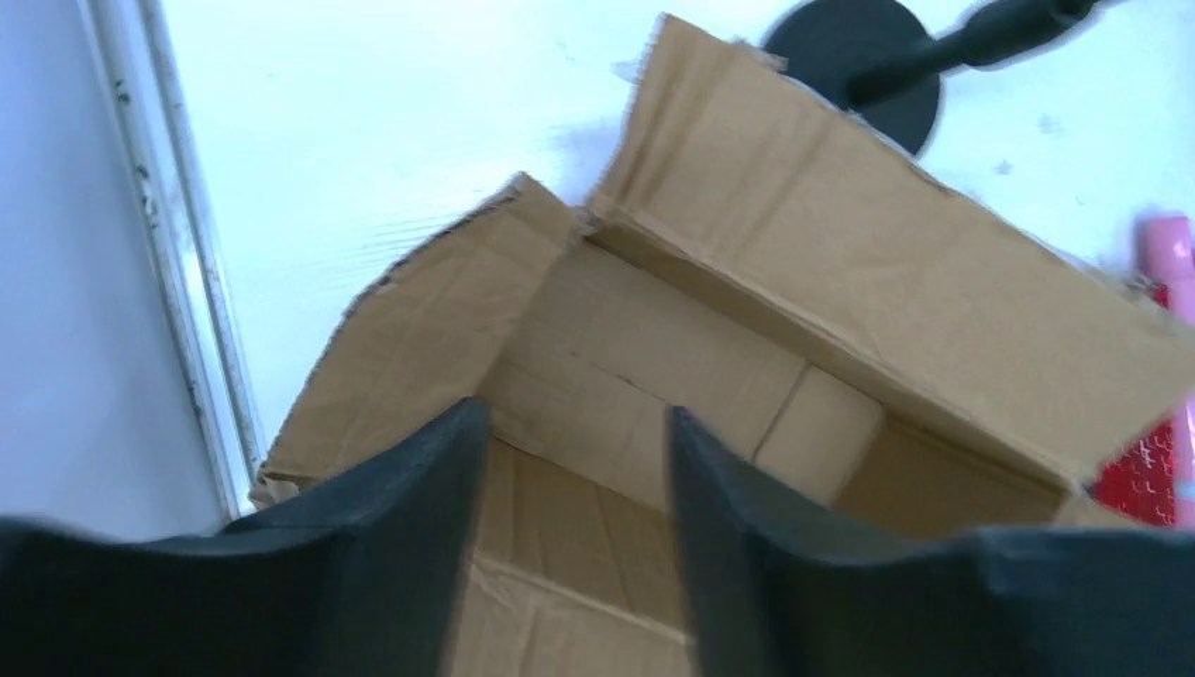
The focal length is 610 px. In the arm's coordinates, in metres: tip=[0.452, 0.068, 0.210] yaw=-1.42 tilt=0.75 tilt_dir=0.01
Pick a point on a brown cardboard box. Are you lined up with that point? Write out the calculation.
Brown cardboard box: pixel (794, 292)
Going straight down, the gripper lands at: (543, 326)
Error right in the picture ≈ 0.084 m
Error up in the picture ≈ 0.027 m
Picture right, in the arm's axes = (cos(yaw), sin(yaw)) = (cos(-1.42), sin(-1.42)) = (0.150, -0.989)
Picture up, in the arm's axes = (-sin(yaw), cos(yaw)) = (0.989, 0.150)
Move = error right × picture right + error up × picture up = 0.084 × (0.150, -0.989) + 0.027 × (0.989, 0.150) = (0.039, -0.079) m
Target = tip + move = (0.452, 0.068) + (0.039, -0.079) = (0.491, -0.011) m
Length of the move = √(0.039² + (-0.079)²) = 0.088 m
Lined up (within 0.02 m)? 0.088 ≥ 0.02, so no
